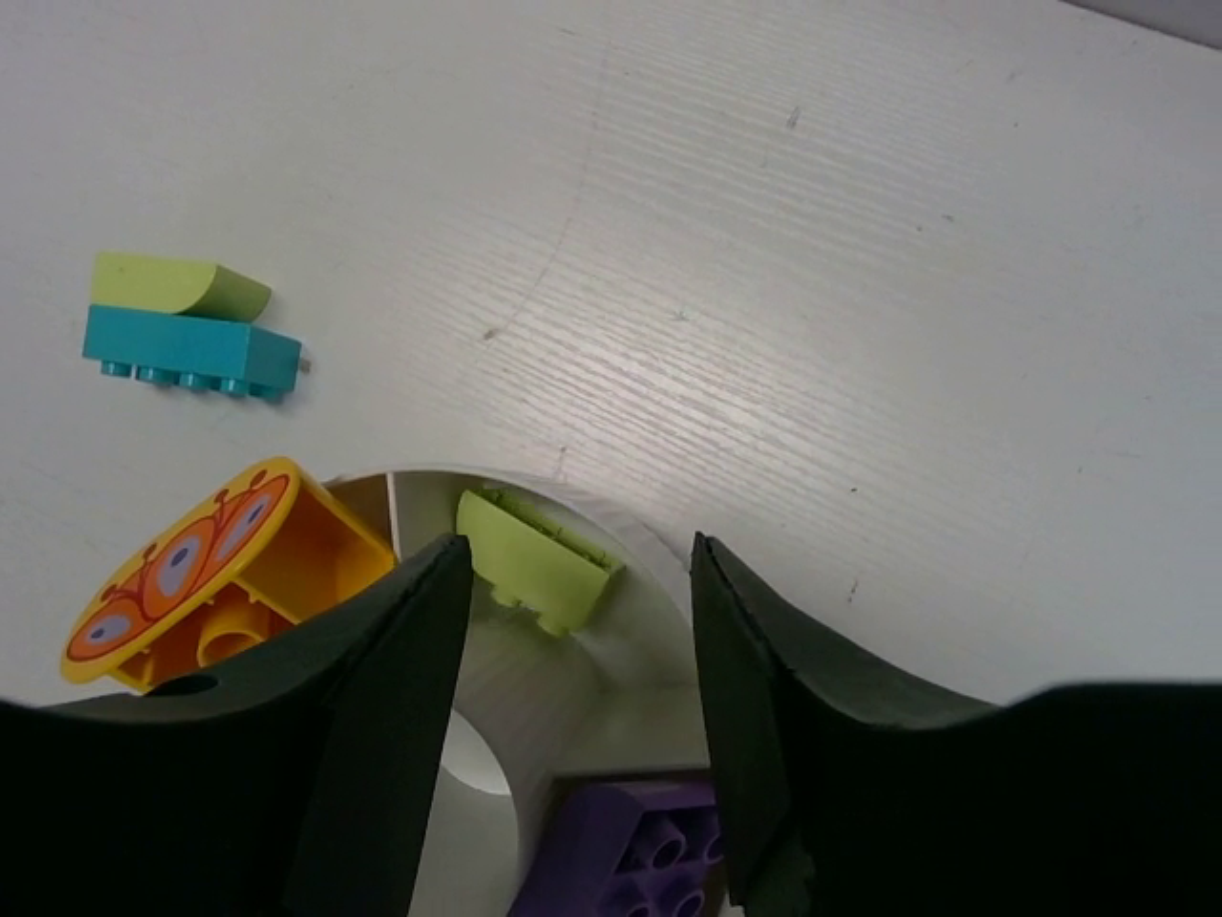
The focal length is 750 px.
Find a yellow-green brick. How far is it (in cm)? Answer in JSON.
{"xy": [128, 281], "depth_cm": 26.0}
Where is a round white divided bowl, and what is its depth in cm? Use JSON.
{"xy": [510, 736], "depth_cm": 15.0}
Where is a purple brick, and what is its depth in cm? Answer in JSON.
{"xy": [631, 849], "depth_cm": 14.6}
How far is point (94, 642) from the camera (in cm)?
15.2
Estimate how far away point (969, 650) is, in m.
0.246
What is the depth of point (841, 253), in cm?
25.7
